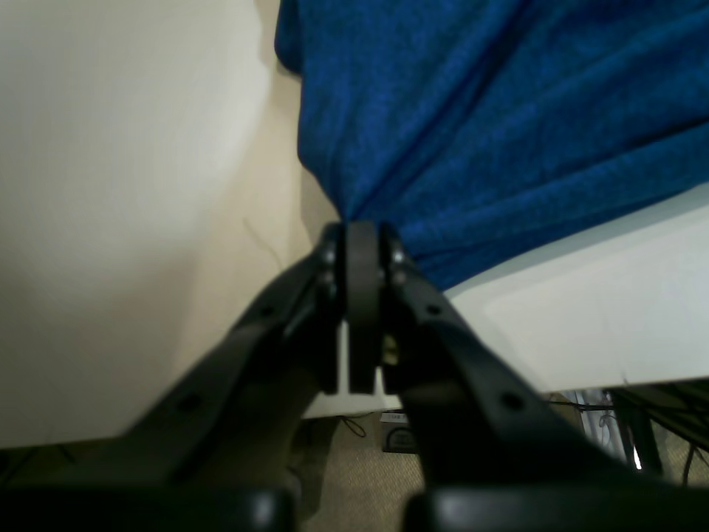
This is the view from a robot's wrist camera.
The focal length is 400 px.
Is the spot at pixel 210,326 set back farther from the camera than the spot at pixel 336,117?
yep
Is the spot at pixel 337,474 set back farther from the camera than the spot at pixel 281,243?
yep
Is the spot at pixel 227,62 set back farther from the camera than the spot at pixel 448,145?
yep
